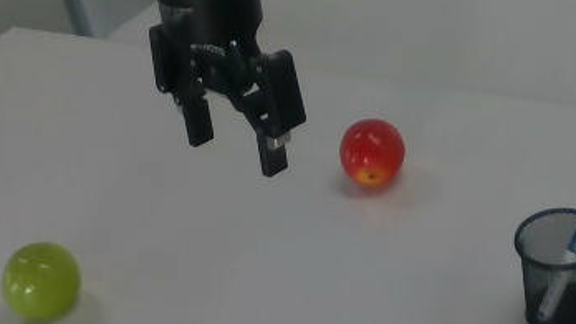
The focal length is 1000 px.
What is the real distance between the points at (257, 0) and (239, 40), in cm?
3.5
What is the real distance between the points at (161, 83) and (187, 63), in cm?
6.4
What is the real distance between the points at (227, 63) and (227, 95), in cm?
2.4
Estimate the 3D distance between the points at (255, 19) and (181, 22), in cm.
5.5
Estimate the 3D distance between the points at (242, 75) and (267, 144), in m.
0.058
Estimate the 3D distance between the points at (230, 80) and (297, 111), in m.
0.056
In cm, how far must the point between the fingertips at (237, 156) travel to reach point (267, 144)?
5.8
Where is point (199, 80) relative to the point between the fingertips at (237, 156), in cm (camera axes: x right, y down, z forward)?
-2.5, -6.1, -2.9
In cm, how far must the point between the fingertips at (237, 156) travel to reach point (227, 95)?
7.5
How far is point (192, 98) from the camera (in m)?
0.827
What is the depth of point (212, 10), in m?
0.724
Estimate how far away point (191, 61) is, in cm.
77.3
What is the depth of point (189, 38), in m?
0.734
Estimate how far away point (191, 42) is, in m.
0.736
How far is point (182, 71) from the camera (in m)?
0.791
